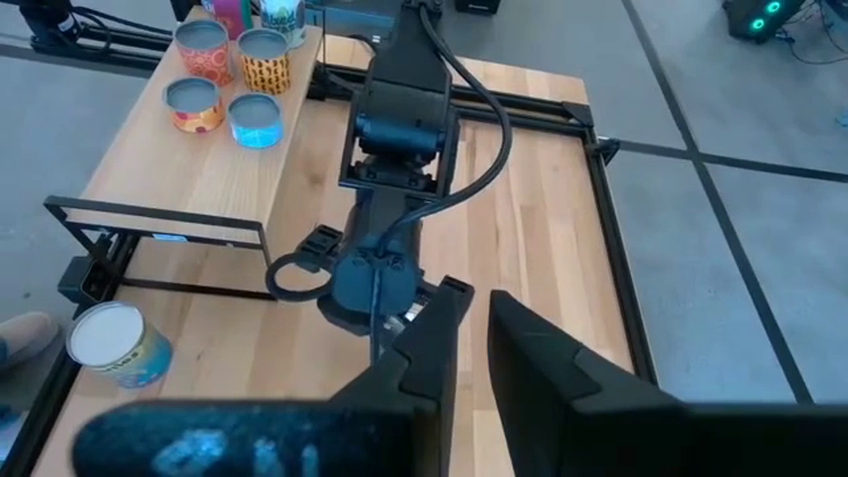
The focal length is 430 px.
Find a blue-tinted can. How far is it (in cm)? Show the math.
Position in the image: (255, 110)
Endpoints: (253, 92), (258, 148)
Span in the image = √((258 − 253)² + (148 − 92)²) = 56 px
Physical span ≈ 7.0 cm
Depth = focal length × physical span ÷ span in the image = 430 × 7.0 ÷ 56 = 53.8 cm
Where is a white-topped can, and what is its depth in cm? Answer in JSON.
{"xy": [119, 346], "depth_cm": 43.2}
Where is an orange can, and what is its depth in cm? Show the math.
Position in the image: (192, 94)
Endpoints: (186, 78), (203, 131)
Span in the image = √((203 − 186)² + (131 − 78)²) = 56 px
Physical span ≈ 6.7 cm
Depth = focal length × physical span ÷ span in the image = 430 × 6.7 ÷ 56 = 51.4 cm
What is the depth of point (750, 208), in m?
2.13
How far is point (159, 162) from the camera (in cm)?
49.5
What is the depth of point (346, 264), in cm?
29.4
